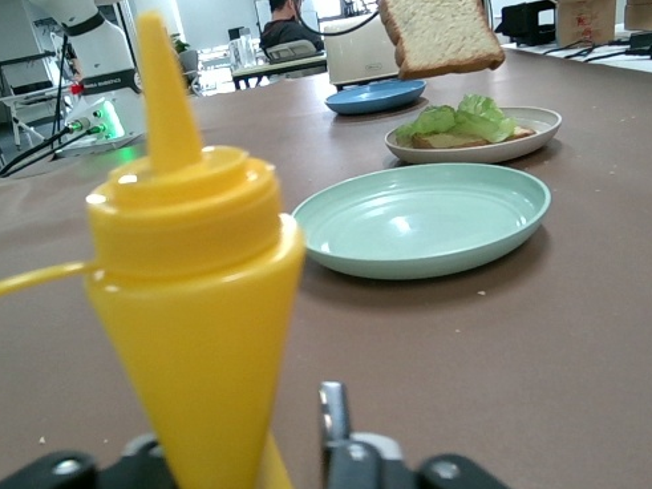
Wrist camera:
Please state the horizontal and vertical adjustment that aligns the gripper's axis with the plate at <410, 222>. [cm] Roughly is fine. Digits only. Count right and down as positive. (+10, -3)
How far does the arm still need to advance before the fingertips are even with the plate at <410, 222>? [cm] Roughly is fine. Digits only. 26
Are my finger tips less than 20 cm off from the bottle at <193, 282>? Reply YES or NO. YES.
